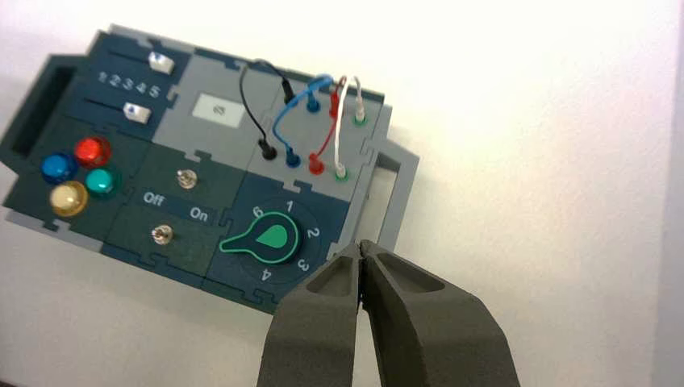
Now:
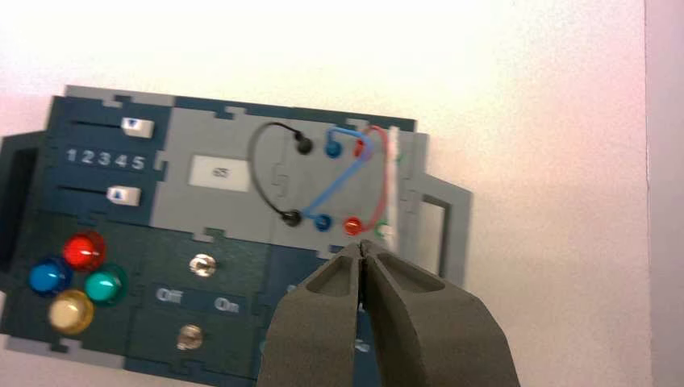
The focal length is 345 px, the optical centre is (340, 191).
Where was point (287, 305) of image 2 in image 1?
on the gripper
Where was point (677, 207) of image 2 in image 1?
out of view
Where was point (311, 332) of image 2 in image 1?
on the gripper
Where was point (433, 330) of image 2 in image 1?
on the gripper
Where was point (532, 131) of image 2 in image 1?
[568, 169]
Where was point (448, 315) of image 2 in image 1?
on the gripper
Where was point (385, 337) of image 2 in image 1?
on the gripper
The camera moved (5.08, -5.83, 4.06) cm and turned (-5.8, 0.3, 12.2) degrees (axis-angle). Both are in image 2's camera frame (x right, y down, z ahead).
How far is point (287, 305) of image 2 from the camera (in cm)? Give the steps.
Same point in image 1: it moves with the camera, so can't triangulate
Depth by eye ~ 7.9 cm
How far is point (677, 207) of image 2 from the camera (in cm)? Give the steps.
Same point in image 1: out of view, so can't triangulate
Depth by eye ~ 31.4 cm
